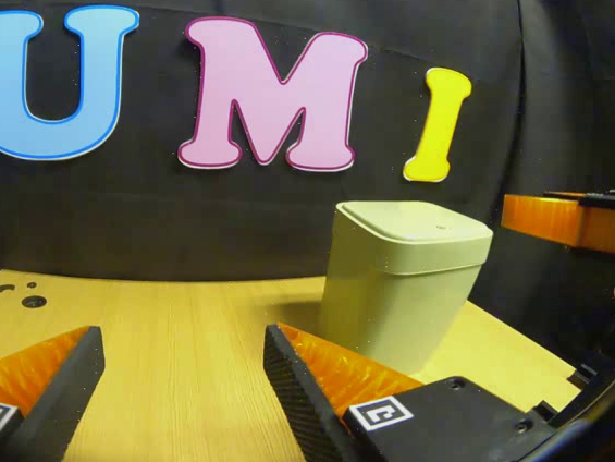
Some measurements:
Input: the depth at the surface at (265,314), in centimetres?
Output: 69.7 cm
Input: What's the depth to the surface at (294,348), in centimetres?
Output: 14.2 cm
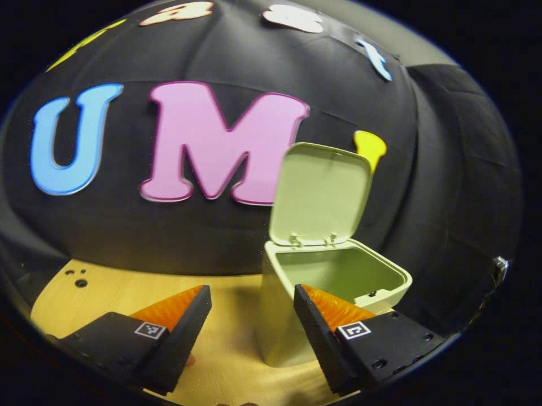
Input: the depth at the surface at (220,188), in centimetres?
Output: 38.5 cm
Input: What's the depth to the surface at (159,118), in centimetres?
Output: 28.7 cm
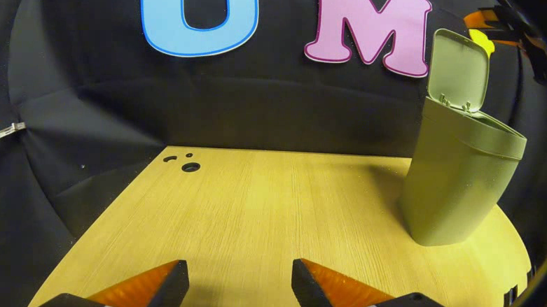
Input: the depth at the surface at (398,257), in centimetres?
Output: 33.6 cm
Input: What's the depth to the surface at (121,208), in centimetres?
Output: 40.1 cm
